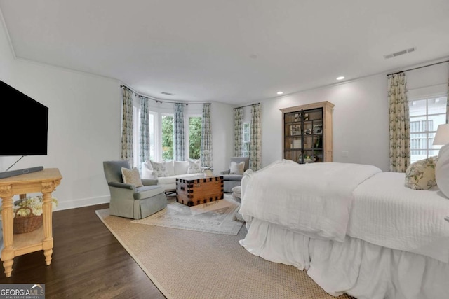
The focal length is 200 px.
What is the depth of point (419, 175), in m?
1.61
